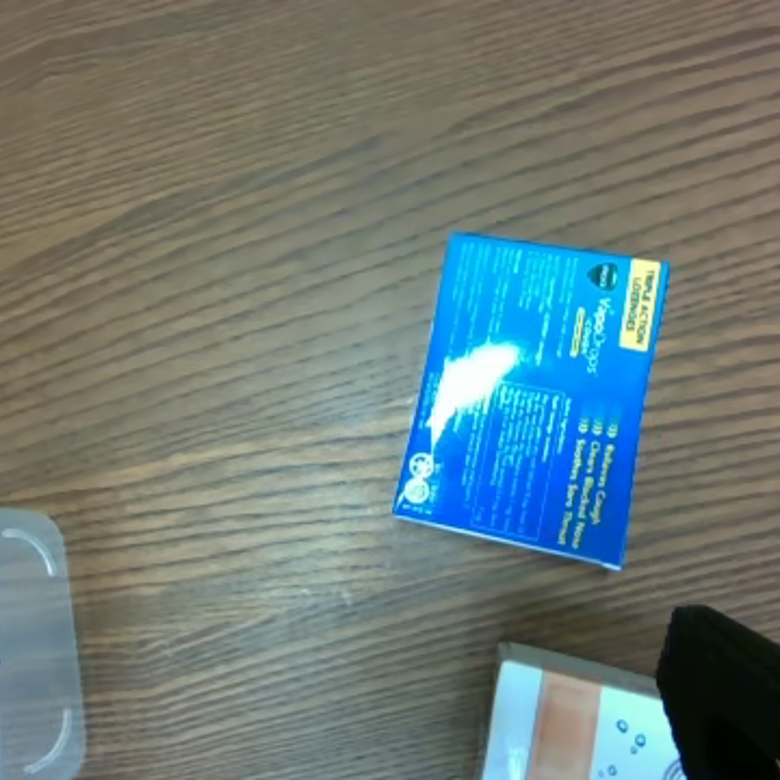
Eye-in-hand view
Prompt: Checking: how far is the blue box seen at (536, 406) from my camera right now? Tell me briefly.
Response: Roughly 25.9 centimeters from the viewpoint.

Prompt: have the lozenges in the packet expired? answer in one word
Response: unknown

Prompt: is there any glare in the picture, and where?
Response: yes, on the lozenge box

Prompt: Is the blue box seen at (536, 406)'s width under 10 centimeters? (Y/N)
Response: Y

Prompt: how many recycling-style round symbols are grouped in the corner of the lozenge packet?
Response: two

